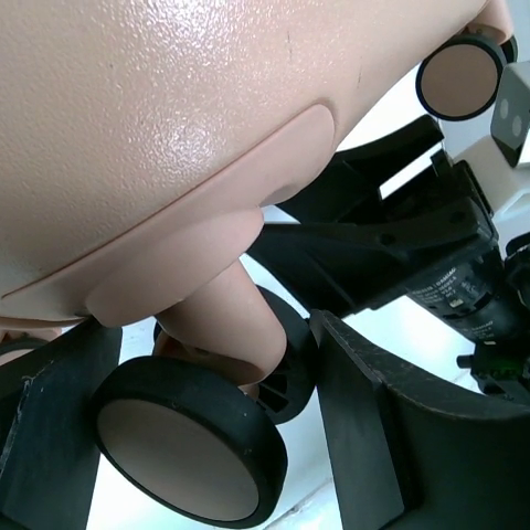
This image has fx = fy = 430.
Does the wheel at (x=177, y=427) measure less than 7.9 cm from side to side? Yes.
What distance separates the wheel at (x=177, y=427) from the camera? Around 11 cm.
